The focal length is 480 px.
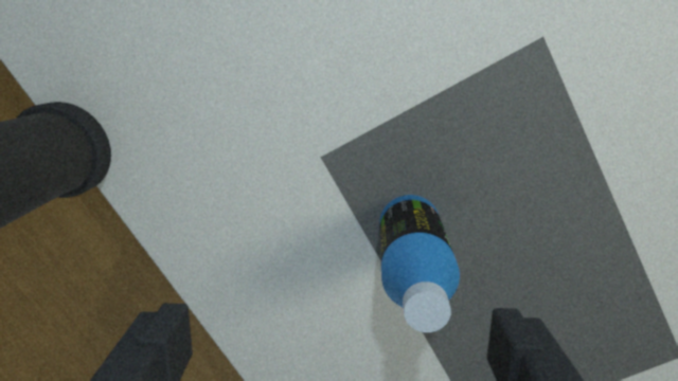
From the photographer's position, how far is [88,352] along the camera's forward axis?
1348 millimetres

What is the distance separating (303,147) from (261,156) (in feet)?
0.136

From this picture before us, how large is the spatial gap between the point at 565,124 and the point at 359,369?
12.66 inches

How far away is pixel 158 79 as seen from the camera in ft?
1.450

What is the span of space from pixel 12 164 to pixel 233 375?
44.40 inches

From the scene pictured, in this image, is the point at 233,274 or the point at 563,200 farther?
the point at 233,274

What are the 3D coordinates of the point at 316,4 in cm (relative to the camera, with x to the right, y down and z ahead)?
(-2.0, -16.0, 41.4)

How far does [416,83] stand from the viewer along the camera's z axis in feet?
1.401

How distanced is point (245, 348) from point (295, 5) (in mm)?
352

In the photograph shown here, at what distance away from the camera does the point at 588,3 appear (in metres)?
0.399

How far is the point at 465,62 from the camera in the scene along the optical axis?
0.419 m

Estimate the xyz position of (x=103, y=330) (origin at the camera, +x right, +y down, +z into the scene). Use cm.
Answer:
(-64.7, 38.5, 132.3)

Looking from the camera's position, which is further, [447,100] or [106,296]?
[106,296]

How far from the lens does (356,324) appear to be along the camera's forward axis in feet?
1.648

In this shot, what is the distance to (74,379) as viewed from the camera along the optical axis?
137.8 cm

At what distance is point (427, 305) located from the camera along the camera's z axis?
1.016ft

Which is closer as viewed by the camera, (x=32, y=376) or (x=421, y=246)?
(x=421, y=246)
